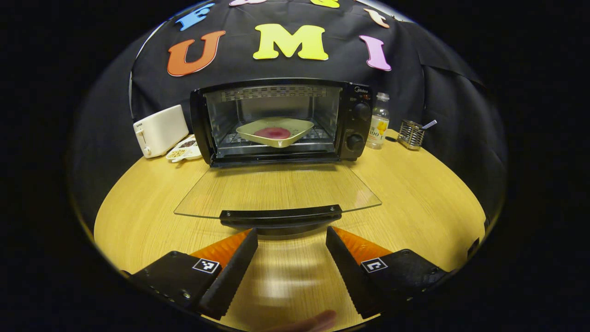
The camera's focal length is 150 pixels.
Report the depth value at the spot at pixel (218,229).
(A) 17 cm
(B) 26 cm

(A) 17 cm

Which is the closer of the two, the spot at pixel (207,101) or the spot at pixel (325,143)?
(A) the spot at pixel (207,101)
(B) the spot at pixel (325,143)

(A) the spot at pixel (207,101)

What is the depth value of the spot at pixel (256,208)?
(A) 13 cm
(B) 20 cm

(B) 20 cm

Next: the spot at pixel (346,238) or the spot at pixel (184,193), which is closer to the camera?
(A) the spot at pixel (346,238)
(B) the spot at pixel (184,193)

(A) the spot at pixel (346,238)

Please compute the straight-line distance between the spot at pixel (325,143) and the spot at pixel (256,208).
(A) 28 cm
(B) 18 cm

(B) 18 cm

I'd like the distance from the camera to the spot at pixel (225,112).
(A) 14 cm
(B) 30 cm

(B) 30 cm

